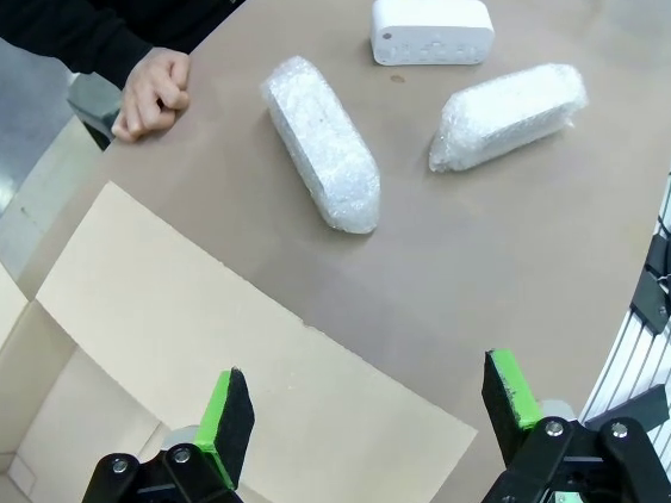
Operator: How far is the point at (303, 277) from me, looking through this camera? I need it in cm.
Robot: Its depth is about 41.2 cm.
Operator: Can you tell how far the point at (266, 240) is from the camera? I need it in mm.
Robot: The point at (266, 240) sits about 422 mm away.
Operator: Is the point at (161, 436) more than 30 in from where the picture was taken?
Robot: no
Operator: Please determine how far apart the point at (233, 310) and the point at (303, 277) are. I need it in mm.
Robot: It's about 126 mm.
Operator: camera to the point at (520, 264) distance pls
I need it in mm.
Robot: 410 mm.
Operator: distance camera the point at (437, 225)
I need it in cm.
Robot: I'd say 42.2 cm.
